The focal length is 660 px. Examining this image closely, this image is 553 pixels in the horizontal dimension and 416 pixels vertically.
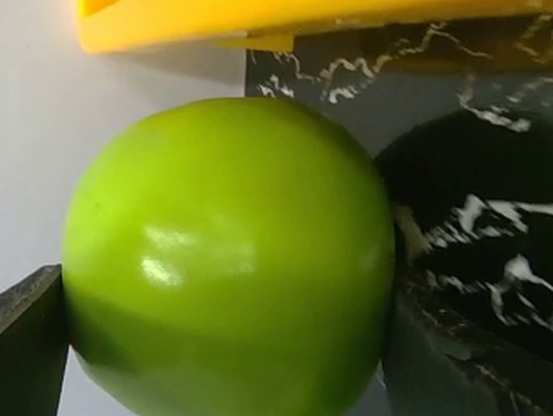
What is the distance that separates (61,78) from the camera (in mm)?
221

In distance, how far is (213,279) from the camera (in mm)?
117

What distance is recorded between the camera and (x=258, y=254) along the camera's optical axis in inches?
4.63

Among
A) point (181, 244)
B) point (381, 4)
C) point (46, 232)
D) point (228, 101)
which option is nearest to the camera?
point (381, 4)

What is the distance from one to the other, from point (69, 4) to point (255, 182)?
0.135 metres

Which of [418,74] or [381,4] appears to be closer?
[381,4]

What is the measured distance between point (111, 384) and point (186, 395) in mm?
20

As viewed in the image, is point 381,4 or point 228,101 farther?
point 228,101

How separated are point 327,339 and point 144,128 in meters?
0.057

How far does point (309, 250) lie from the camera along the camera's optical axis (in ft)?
0.392

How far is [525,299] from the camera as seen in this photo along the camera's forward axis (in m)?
0.125

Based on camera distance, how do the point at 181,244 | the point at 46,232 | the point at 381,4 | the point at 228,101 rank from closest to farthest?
the point at 381,4, the point at 181,244, the point at 228,101, the point at 46,232

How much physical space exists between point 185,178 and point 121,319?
30 mm

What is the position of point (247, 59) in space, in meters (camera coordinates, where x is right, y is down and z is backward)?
(-0.011, -0.055, -0.242)

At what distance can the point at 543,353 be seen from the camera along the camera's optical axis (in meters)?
0.122

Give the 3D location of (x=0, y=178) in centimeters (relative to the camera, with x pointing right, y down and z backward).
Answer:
(-9.4, -1.0, -21.8)

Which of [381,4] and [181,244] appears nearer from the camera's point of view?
[381,4]

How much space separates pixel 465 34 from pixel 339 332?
0.067 meters

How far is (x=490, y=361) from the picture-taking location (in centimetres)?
10.2

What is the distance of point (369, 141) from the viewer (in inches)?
6.71

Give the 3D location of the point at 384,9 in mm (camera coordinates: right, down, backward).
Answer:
(11, -20, -66)

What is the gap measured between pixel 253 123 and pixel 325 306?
38 millimetres

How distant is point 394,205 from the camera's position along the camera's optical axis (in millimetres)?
161
